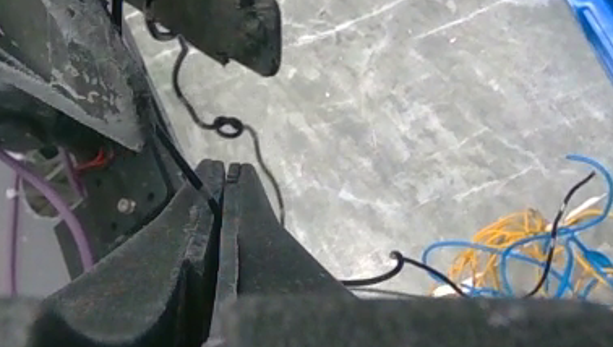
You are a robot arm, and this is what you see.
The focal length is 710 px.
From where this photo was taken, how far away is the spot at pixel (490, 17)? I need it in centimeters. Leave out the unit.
43.0
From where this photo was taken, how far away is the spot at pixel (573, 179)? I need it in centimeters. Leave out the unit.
39.3
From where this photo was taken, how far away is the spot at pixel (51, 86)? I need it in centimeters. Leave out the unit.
10.8
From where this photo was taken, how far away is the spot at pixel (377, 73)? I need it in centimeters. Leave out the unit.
45.9
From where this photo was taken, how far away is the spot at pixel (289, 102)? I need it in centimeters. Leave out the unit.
48.8
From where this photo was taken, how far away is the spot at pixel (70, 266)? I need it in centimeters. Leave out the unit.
55.2
